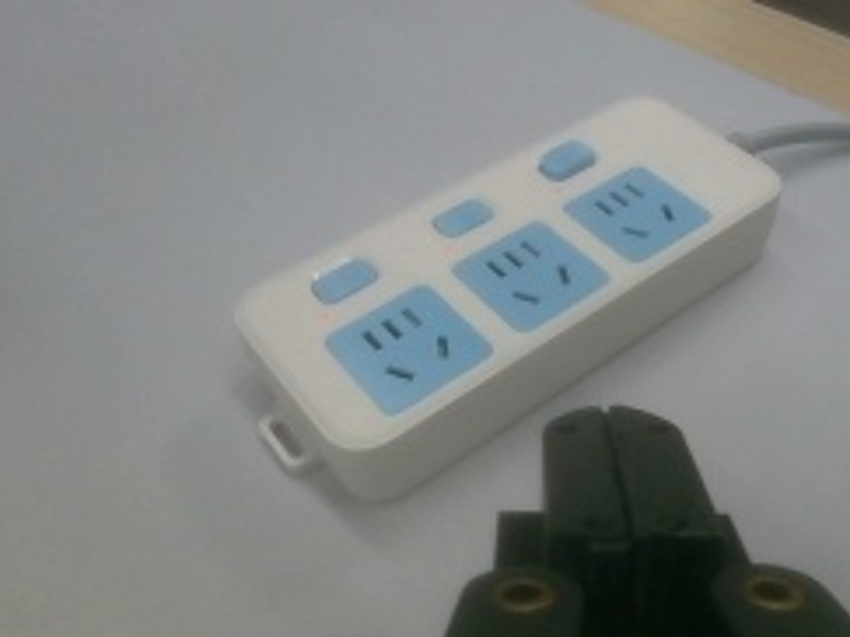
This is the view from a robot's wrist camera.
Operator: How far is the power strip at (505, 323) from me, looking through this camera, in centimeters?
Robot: 20.9
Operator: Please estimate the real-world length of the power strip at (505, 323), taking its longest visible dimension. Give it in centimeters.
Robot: 17.8
